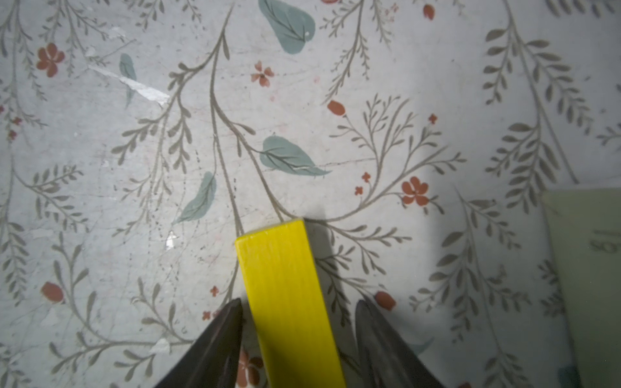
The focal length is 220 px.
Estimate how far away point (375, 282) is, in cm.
9.8
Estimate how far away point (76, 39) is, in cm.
10.5
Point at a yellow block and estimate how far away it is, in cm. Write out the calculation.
Position in the image: (285, 298)
Endpoints: (254, 320), (324, 302)
Apparent span = √((324 − 254)² + (320 − 302)²) = 72 px
Physical span ≈ 2.8 cm
Depth = focal length × physical span / apparent span = 220 × 2.8 / 72 = 8.6 cm
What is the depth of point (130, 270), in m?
0.099
